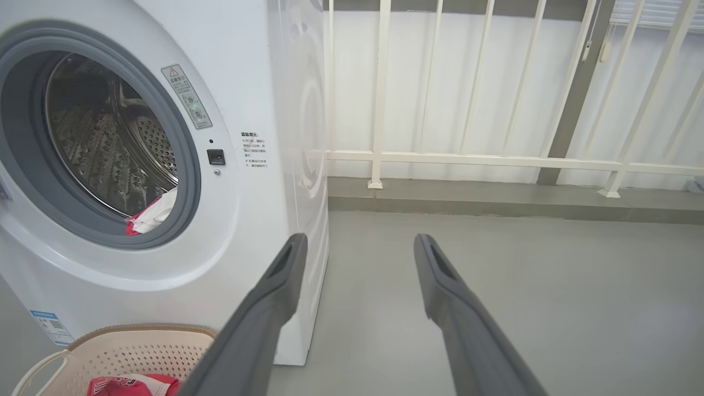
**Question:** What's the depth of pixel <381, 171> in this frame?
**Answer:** 134.4 cm.

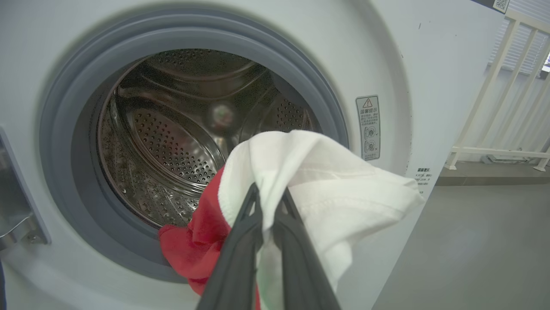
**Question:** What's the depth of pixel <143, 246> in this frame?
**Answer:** 27.4 cm.

